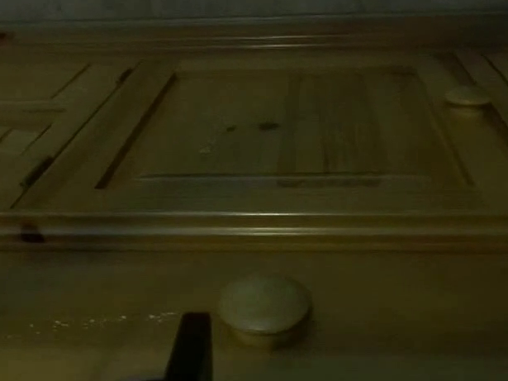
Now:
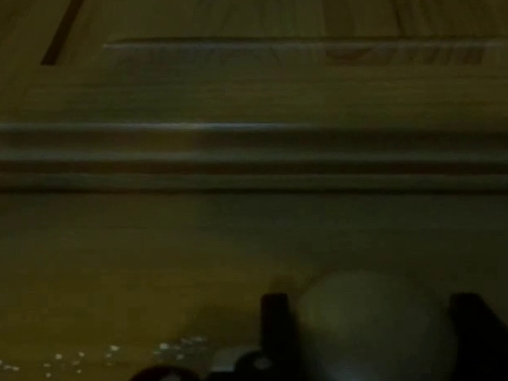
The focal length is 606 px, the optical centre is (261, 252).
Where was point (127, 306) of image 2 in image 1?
[134, 300]
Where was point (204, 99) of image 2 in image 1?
[194, 205]
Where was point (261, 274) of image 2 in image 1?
[214, 287]
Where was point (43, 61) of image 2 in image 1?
[96, 186]
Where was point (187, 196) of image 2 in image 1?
[176, 251]
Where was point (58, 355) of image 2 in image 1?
[91, 320]
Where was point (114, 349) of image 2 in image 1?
[123, 317]
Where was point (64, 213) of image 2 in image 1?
[101, 259]
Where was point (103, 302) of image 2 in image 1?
[120, 299]
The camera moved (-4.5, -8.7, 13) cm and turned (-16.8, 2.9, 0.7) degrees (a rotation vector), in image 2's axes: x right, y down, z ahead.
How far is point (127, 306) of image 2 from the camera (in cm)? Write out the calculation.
Match in image 1: (134, 300)
Lens distortion: small
With the camera's turn undone = (134, 300) rotated by (16.8, -2.9, -0.7) degrees = (98, 121)
Parallax in y = 121 − 306 = -185 px
Pixels from centre = 121 − 252 = -131 px
Depth = (focal length × move down − pixels from centre × move ahead) ÷ parallax = (606 × (-8.7) − (-131) × 13) ÷ (-185) = (-5272.2 − (-1703)) ÷ (-185) = -3569.2 ÷ (-185) = 19.3 cm
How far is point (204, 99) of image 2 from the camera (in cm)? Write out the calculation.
Match in image 1: (194, 205)
Lens distortion: small
With the camera's turn undone = (194, 205) rotated by (16.8, -2.9, -0.7) degrees = (155, 17)
Parallax in y = 17 − 99 = -82 px
Pixels from centre = 17 − 252 = -235 px
Depth = (focal length × move down − pixels from centre × move ahead) ÷ parallax = (606 × (-8.7) − (-235) × 13) ÷ (-82) = (-5272.2 − (-3055)) ÷ (-82) = -2217.2 ÷ (-82) = 27.0 cm
